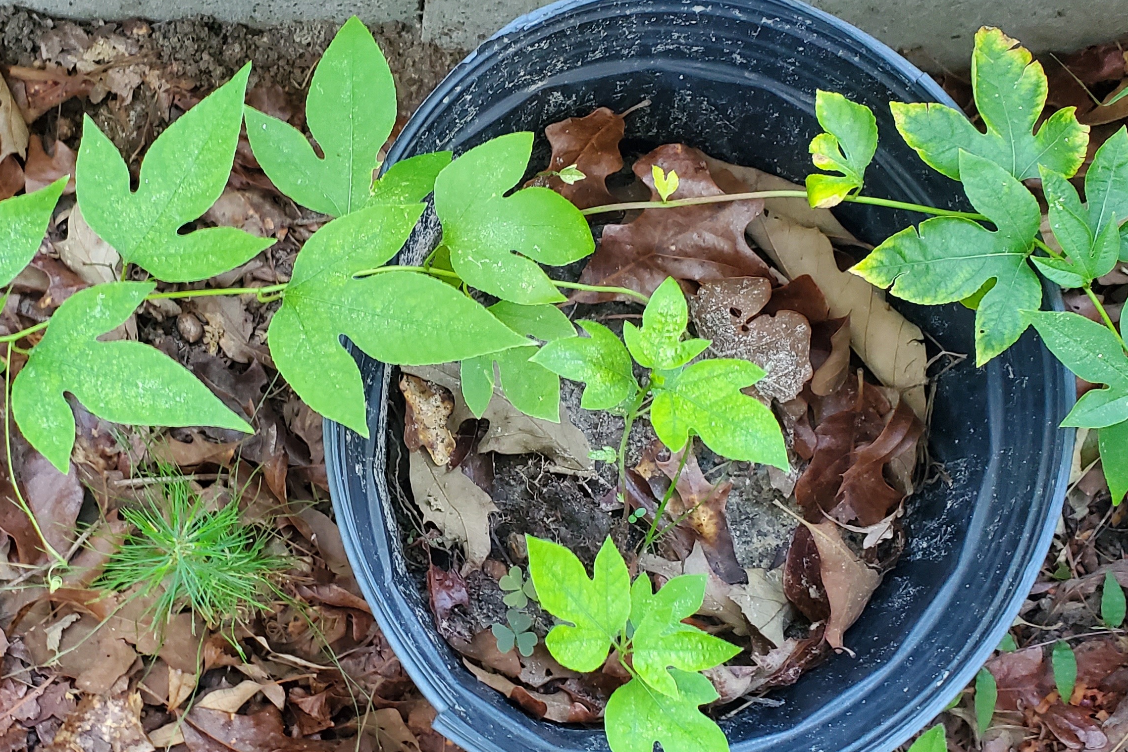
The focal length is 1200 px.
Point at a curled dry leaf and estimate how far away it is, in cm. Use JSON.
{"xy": [852, 305], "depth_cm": 57.6}
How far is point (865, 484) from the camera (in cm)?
56.6
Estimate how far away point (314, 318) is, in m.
0.40
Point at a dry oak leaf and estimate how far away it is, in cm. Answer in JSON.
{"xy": [678, 233], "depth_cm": 57.0}
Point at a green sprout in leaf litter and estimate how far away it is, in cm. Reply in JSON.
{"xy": [638, 654], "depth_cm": 46.5}
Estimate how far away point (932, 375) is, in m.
0.57
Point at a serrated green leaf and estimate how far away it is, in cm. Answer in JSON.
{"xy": [369, 313], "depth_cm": 40.2}
